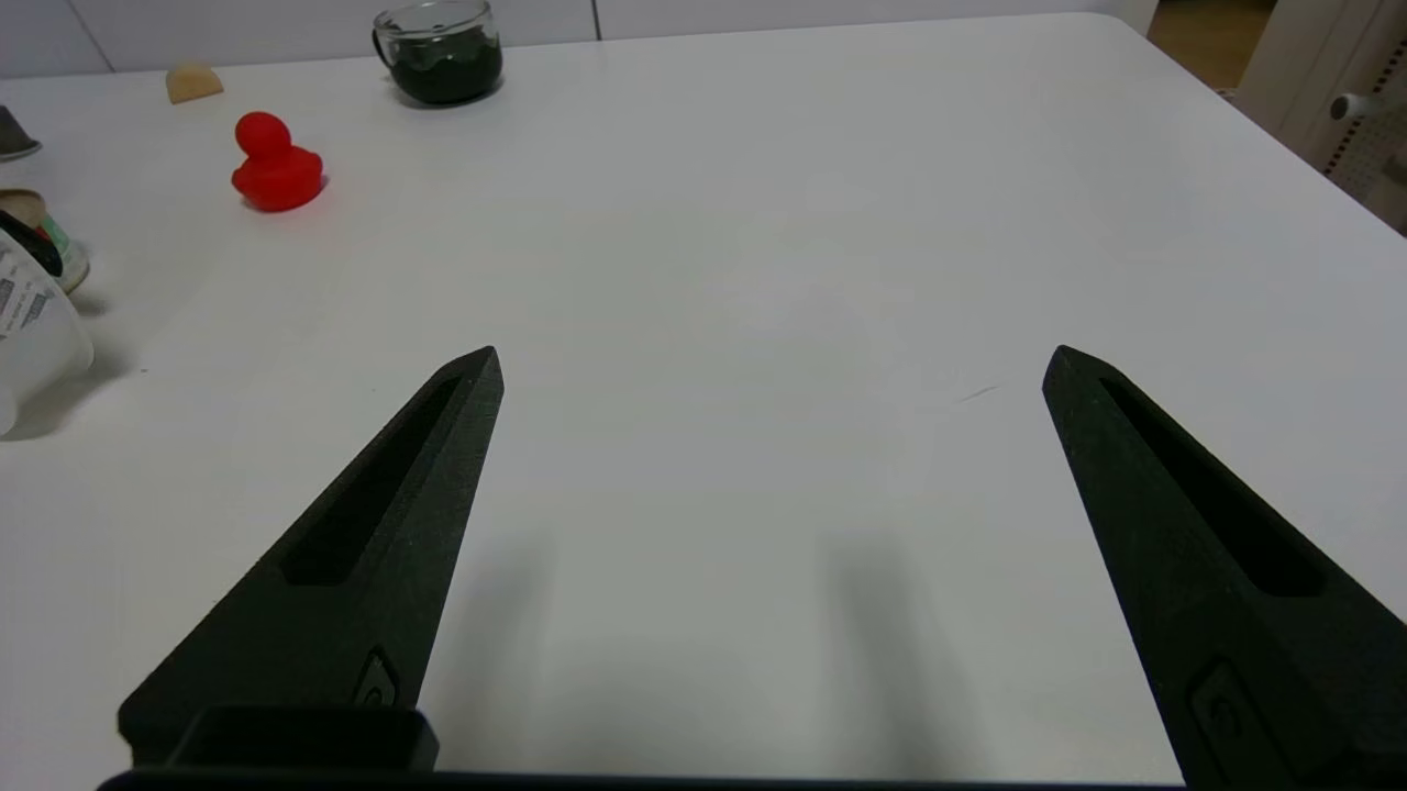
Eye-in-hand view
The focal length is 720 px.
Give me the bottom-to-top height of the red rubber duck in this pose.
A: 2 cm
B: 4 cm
B: 4 cm
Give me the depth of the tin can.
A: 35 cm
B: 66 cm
A: 35 cm
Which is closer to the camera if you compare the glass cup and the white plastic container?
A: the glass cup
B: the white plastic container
B: the white plastic container
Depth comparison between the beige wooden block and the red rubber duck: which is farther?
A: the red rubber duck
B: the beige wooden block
B: the beige wooden block
